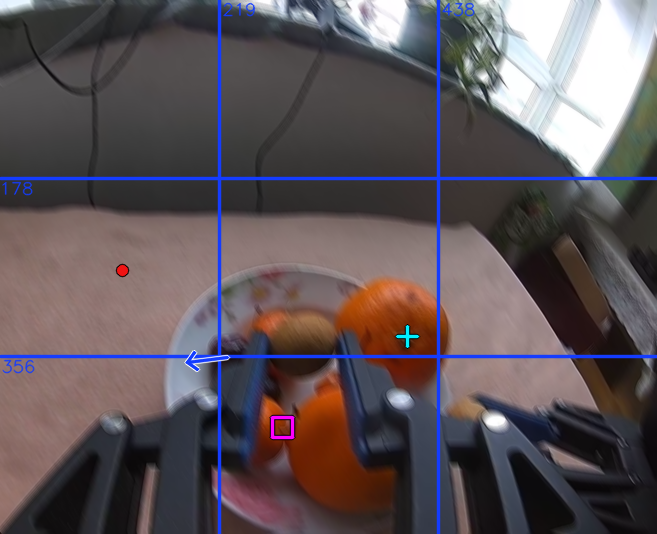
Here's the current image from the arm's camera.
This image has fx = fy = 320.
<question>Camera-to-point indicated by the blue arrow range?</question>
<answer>155 mm</answer>
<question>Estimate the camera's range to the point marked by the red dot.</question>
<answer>206 mm</answer>
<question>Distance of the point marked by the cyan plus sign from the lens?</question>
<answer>169 mm</answer>
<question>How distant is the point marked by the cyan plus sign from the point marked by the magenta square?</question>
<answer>82 mm</answer>
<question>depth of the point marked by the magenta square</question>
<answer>137 mm</answer>
